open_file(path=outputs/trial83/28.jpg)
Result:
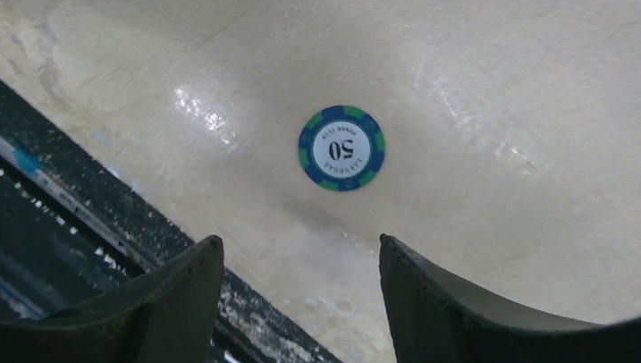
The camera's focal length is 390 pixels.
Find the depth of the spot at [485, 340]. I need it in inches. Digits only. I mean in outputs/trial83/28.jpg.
2.5
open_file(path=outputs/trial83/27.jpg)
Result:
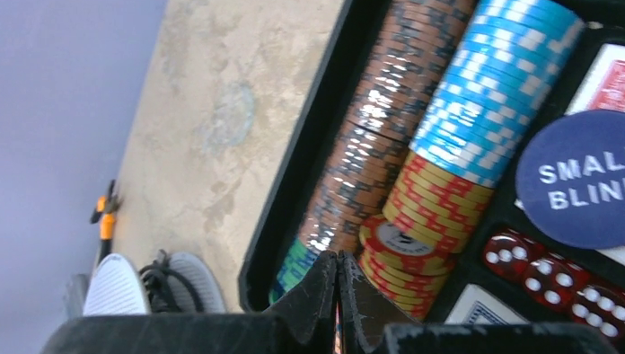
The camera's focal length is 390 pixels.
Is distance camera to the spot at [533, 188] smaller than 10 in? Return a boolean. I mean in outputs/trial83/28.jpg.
true
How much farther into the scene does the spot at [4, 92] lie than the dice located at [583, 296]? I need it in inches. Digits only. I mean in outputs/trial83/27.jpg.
16.1
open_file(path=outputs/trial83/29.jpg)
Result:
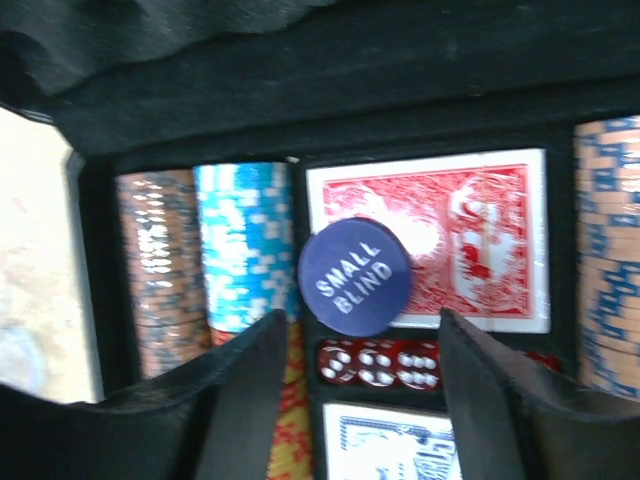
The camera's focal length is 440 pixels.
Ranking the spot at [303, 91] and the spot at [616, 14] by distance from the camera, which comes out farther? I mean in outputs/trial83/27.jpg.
spot at [303, 91]
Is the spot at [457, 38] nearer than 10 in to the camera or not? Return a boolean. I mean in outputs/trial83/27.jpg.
true
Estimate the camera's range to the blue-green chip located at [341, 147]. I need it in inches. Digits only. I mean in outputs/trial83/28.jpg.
7.2
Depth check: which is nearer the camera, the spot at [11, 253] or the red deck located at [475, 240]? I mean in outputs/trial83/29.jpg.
red deck located at [475, 240]
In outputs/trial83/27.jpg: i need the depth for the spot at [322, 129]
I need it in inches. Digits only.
8.4
